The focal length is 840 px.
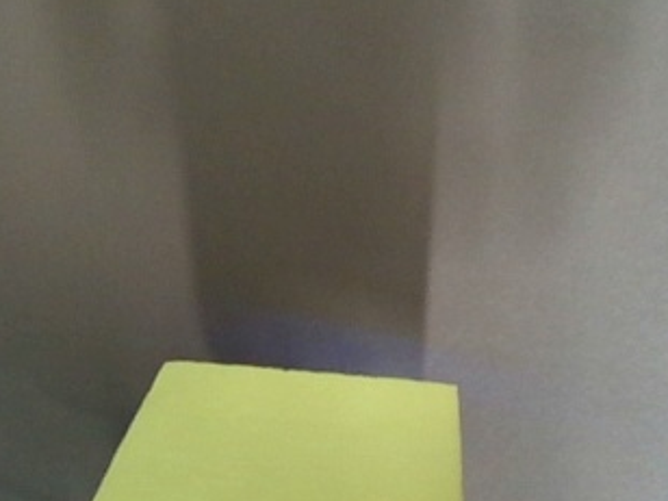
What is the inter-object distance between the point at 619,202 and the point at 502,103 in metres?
0.037

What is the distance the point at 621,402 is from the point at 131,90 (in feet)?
0.514

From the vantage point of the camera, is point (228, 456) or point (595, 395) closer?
point (228, 456)

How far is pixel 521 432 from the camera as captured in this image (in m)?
0.230

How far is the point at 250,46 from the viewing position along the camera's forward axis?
0.722 feet

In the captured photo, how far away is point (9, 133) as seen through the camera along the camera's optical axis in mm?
254

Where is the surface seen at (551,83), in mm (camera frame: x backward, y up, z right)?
(-199, 38, 51)

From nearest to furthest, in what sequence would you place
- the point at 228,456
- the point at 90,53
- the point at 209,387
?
the point at 228,456 → the point at 209,387 → the point at 90,53

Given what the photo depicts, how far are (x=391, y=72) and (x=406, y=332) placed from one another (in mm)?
70

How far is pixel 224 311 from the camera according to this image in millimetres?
249

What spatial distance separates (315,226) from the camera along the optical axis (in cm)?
23.0

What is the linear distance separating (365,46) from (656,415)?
0.120 meters

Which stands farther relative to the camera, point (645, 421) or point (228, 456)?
point (645, 421)

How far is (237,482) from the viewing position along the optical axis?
0.136 metres

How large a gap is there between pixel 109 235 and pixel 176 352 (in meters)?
0.041

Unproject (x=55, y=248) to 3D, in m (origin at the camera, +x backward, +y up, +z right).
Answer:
(-0.262, 0.000, -0.087)

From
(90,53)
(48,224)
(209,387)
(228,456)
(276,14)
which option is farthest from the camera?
(48,224)

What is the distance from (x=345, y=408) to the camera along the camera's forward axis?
156mm

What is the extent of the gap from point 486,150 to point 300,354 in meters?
0.081

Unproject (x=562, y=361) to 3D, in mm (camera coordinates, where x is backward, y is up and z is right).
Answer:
(-220, -29, 60)

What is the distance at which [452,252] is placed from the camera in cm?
22.0

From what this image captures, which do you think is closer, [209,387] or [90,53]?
[209,387]

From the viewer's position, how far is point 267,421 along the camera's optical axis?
0.152 m
